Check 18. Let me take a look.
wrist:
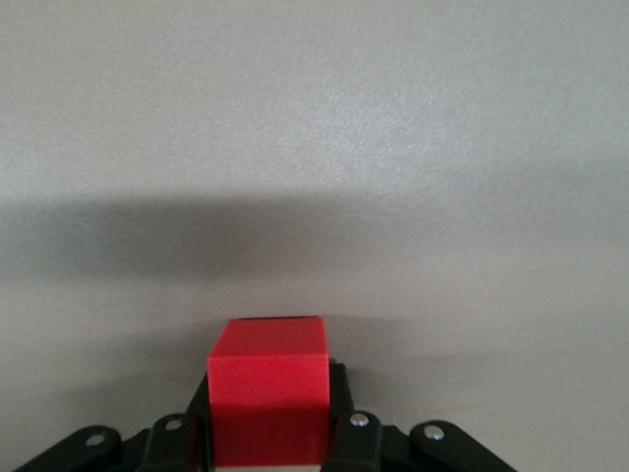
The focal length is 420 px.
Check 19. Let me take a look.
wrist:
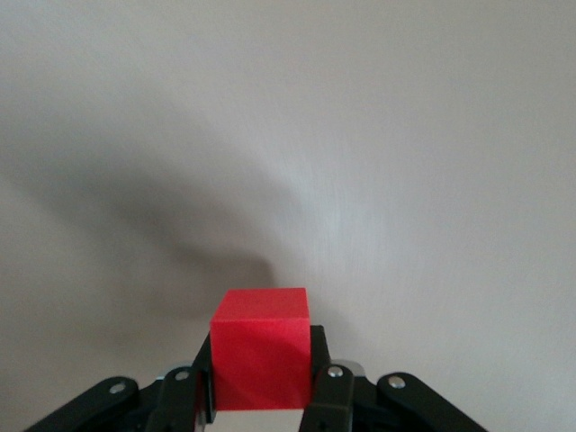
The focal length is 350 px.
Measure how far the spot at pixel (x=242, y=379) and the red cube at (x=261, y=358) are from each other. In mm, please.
10 millimetres.

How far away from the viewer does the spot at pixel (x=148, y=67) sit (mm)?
186 millimetres.

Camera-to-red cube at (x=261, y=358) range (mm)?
120 millimetres.

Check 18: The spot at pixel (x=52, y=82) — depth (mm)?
141 millimetres.

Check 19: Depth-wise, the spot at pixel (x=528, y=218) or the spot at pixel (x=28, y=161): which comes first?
The spot at pixel (x=28, y=161).

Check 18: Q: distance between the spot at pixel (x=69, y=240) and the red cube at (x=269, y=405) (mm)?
92 millimetres.

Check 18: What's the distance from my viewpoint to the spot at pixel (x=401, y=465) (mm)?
105 millimetres.

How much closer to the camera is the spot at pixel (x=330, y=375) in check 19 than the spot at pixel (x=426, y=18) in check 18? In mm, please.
32 millimetres.

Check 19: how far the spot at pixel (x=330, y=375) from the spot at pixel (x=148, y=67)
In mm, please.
175 millimetres.

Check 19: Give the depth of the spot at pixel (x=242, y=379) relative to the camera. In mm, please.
121 millimetres.

